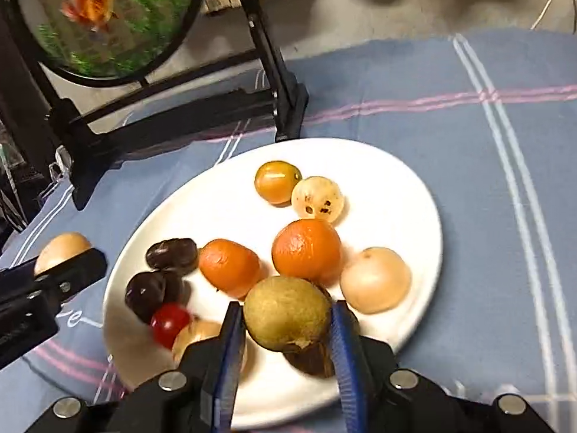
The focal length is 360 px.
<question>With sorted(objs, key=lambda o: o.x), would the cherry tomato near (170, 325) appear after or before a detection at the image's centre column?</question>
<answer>before</answer>
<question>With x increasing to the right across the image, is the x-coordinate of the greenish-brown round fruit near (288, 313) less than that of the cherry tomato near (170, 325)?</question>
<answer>no</answer>
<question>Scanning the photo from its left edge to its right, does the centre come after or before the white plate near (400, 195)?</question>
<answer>before</answer>
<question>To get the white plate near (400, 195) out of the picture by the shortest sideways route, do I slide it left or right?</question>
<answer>right</answer>
